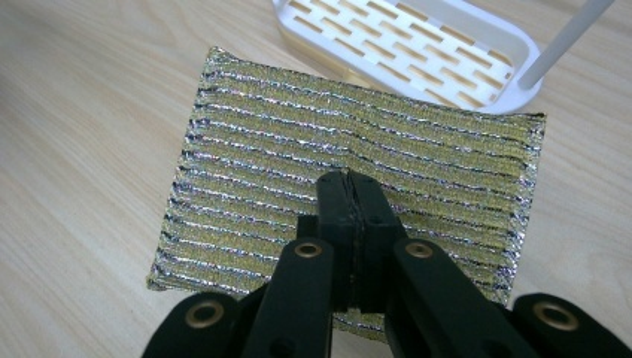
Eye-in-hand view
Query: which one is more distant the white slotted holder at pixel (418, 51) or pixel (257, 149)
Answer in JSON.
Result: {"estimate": "white slotted holder at pixel (418, 51)"}
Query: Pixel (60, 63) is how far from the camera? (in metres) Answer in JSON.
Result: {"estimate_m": 0.233}
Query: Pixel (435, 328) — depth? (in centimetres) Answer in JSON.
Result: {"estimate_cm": 5.2}
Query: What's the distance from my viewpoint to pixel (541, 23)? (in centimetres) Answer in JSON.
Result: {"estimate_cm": 20.5}
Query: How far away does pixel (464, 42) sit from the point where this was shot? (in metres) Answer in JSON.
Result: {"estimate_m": 0.190}
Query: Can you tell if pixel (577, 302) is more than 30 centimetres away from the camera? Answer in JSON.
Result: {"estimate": false}
